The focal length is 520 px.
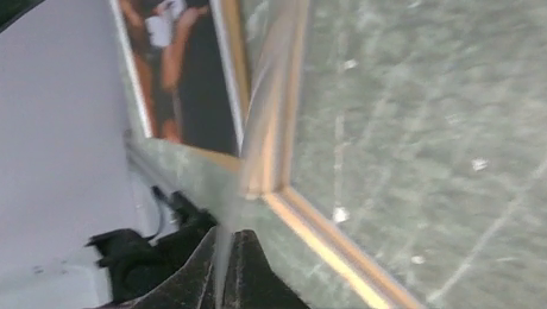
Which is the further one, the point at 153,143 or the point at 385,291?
the point at 153,143

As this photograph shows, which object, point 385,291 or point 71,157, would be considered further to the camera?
point 71,157

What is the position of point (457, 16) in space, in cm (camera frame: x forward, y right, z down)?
(27.9, 9.7, -7.3)

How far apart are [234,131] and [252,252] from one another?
40.7 centimetres

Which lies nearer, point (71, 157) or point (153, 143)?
point (153, 143)

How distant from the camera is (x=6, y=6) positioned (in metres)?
0.38

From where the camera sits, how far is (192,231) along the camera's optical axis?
0.66 m

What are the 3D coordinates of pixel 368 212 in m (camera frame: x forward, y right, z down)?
(0.388, 0.070, 0.043)

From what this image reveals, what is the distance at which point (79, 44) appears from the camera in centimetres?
76.4

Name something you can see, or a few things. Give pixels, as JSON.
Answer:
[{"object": "clear sheet", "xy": [270, 93]}]

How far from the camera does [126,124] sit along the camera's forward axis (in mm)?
865

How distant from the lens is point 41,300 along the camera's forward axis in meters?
0.54

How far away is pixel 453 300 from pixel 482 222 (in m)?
0.07

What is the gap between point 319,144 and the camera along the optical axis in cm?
41.5

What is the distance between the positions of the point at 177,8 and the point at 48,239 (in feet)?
1.68

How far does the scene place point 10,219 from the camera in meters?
0.80

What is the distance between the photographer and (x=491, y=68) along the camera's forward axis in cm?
27.1

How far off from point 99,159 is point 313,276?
1.667ft
